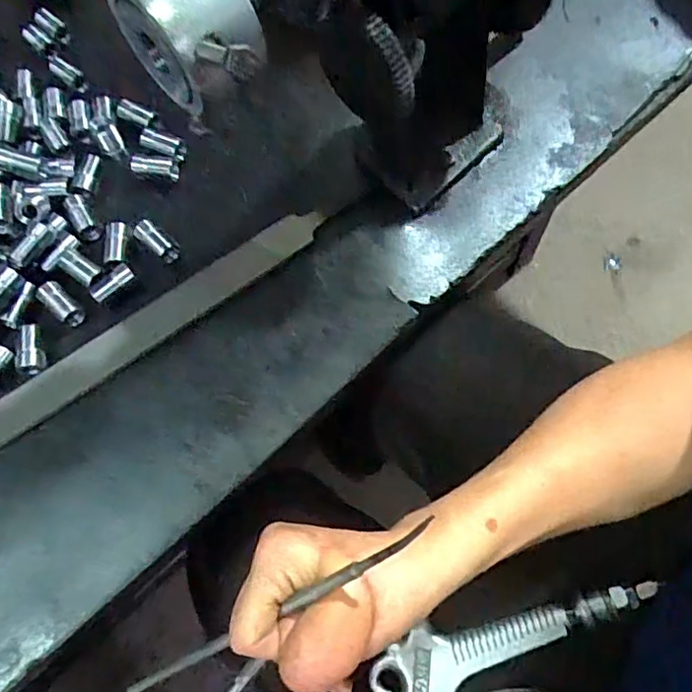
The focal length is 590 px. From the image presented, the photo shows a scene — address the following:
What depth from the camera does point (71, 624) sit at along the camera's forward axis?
28.7 centimetres

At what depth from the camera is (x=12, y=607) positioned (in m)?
0.288

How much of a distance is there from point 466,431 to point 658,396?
109 millimetres

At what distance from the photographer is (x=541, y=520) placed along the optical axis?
0.306 meters

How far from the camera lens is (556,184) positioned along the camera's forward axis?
37.0 cm

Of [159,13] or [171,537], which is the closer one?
[159,13]

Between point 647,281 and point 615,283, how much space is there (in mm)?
57

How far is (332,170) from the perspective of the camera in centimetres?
37.6

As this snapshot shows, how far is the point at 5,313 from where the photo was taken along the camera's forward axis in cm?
32.8

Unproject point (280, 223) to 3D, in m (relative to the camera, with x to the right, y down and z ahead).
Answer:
(-0.039, -0.073, 0.354)

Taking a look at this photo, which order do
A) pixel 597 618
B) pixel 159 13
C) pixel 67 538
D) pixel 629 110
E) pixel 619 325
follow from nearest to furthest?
pixel 159 13, pixel 67 538, pixel 597 618, pixel 629 110, pixel 619 325

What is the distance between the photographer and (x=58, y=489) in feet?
1.015

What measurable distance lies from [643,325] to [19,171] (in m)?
0.959

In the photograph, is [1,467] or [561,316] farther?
[561,316]

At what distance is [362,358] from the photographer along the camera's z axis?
33.0 cm

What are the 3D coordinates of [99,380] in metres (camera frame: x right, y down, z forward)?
(-0.134, 0.019, 0.323)

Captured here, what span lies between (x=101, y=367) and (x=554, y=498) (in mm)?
251

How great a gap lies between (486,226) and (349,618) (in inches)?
9.13

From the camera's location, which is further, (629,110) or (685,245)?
(685,245)

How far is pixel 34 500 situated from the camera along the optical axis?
30.7 centimetres

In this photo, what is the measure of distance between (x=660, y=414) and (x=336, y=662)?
210 millimetres

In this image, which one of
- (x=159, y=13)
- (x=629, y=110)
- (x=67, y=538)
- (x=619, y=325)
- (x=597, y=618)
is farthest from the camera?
(x=619, y=325)

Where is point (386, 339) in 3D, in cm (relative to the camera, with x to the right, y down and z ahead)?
(2.3, -0.4, 33.2)
